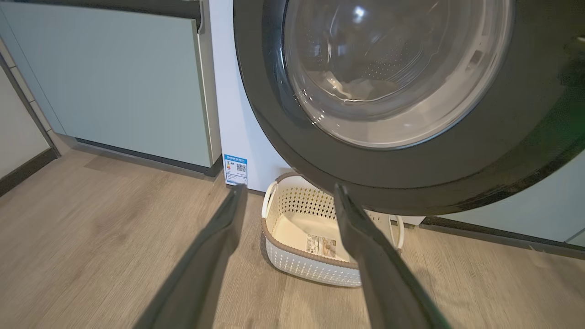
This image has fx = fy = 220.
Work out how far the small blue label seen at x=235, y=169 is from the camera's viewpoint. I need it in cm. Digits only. 66.2
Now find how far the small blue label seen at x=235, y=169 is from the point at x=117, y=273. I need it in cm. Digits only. 37.4
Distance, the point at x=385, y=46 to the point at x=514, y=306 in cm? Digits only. 72.0
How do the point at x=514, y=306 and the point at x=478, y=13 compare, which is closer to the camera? point at x=478, y=13
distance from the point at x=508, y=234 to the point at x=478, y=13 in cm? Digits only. 64.3
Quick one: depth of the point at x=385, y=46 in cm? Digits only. 40.0
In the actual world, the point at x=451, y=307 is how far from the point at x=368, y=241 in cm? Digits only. 66.5
